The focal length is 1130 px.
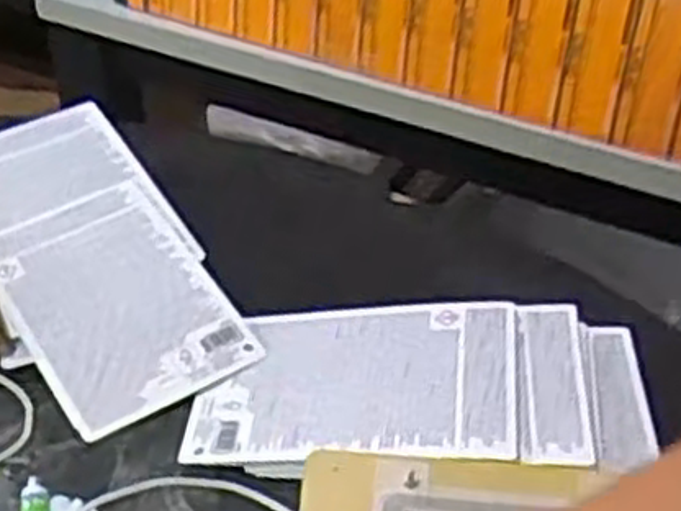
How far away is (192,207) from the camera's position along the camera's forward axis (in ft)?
2.440

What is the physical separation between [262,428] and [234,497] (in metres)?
0.041

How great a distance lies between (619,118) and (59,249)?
0.375 m

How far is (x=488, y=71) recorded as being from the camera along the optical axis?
818 millimetres

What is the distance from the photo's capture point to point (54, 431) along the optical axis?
59.5cm

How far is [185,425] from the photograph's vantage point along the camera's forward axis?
0.602 m

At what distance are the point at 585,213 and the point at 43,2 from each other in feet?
1.706

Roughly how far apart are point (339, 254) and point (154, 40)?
0.326m

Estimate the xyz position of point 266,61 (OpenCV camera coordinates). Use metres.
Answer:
(-0.062, -0.156, 0.923)

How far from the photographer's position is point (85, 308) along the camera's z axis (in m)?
0.641

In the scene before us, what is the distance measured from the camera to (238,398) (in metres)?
0.611

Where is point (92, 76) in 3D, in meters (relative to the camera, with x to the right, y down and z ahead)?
(-0.227, -0.164, 1.019)

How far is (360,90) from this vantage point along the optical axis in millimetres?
881

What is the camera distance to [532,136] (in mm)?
822

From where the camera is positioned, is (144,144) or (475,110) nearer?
(144,144)

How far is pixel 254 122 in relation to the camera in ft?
3.194

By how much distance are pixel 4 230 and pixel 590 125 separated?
393 mm

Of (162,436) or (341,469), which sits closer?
(341,469)

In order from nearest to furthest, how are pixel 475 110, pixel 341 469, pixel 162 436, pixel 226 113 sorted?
1. pixel 341 469
2. pixel 162 436
3. pixel 475 110
4. pixel 226 113

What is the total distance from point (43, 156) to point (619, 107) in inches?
14.90

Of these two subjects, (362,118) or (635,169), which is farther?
(362,118)

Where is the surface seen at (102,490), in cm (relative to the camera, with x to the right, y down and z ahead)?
(-12.2, 12.1, 56.5)

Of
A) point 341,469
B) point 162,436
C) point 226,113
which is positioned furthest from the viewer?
point 226,113
